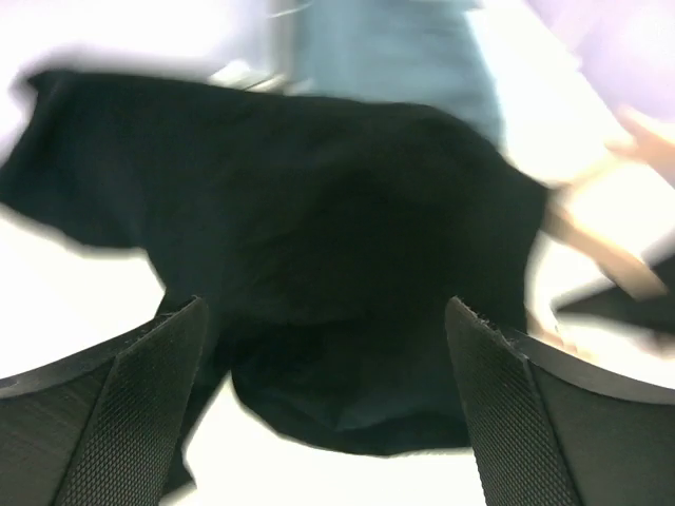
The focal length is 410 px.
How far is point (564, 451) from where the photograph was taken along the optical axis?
2.91 inches

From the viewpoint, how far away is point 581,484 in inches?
2.76

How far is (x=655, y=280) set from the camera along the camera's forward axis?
224 mm

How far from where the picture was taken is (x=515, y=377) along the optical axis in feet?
0.297

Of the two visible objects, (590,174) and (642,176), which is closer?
(590,174)

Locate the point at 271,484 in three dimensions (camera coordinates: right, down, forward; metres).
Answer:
(-0.078, 0.246, 0.439)

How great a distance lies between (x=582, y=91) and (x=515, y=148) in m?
0.174

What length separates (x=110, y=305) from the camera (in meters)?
0.487

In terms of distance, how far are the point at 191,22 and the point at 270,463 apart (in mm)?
560

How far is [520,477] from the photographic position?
9.1 centimetres

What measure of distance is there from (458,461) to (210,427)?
0.929 ft

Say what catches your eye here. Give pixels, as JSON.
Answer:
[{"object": "t-shirt", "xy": [316, 232]}]

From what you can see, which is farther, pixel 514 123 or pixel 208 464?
pixel 514 123

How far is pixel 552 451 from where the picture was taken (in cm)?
7.7

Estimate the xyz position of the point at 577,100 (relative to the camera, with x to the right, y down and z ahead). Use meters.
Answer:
(0.388, -0.259, 0.676)

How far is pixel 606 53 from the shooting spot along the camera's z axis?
2.303 feet

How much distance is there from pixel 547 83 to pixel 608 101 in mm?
131

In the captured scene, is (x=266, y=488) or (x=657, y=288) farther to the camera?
(x=266, y=488)
